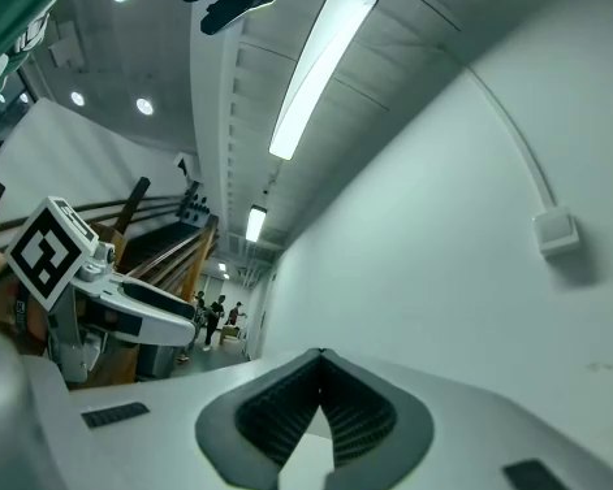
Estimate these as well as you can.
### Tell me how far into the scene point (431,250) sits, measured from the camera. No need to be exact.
57 centimetres

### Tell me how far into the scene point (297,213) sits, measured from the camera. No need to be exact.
287 centimetres

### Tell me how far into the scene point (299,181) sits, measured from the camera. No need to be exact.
219 centimetres

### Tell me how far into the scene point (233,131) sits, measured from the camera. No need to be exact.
170 centimetres

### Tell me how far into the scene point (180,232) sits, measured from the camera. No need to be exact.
421 centimetres

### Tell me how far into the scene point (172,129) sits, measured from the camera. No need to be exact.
345 centimetres

